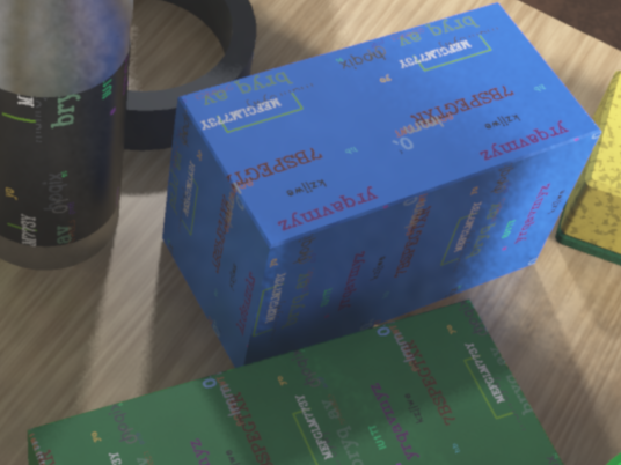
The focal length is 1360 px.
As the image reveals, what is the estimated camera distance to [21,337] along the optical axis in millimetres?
475

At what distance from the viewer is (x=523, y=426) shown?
44.2 cm

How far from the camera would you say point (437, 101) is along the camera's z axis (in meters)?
0.461

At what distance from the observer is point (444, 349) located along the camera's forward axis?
0.455m

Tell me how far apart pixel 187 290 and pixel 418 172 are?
0.106m

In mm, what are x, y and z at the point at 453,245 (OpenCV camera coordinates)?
(50, 5, 479)

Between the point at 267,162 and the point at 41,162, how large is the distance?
75 millimetres

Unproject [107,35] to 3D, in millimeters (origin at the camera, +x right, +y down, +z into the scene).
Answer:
(-62, -60, 412)

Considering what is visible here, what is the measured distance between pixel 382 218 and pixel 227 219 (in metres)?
0.050

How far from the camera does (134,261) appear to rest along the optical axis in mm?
502

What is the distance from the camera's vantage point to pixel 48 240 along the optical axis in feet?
1.569

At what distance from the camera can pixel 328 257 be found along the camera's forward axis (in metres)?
0.439

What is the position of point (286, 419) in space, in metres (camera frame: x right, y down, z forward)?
(-0.008, 0.059, 0.430)

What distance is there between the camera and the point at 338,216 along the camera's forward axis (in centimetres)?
42.6

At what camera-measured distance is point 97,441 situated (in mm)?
415
